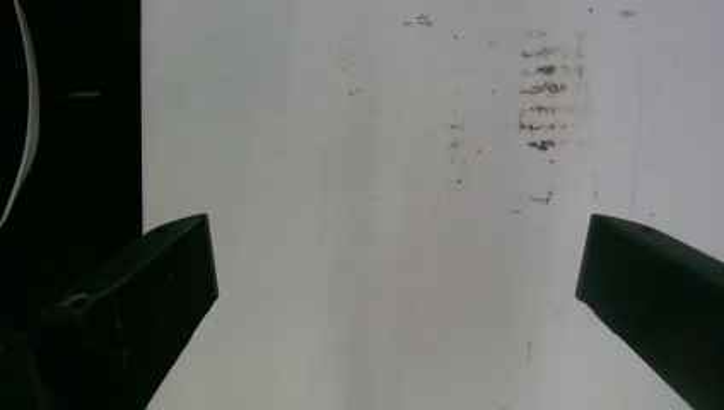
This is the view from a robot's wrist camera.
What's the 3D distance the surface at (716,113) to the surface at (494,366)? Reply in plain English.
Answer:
Approximately 210 mm.
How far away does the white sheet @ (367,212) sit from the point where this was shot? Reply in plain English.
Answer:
Close to 222 mm.
